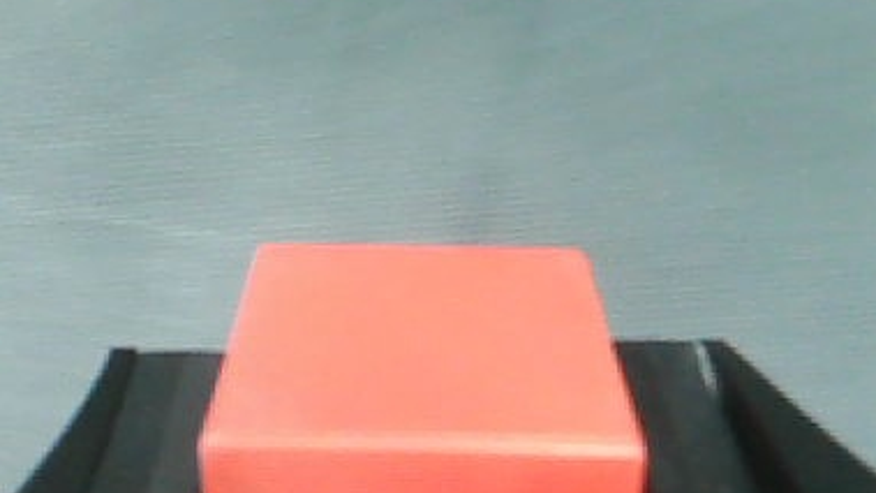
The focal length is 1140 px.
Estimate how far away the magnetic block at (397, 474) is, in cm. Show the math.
Actual span ≈ 3.6 cm
Edge pixels: (202, 474), (646, 474)
Span in pixels = 646 − 202 = 444 px
Depth = focal length × actual span ÷ span in pixels = 1140 × 3.6 ÷ 444 = 9.2 cm
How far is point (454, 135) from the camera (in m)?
0.22
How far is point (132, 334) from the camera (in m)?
0.23
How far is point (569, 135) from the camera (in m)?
0.22
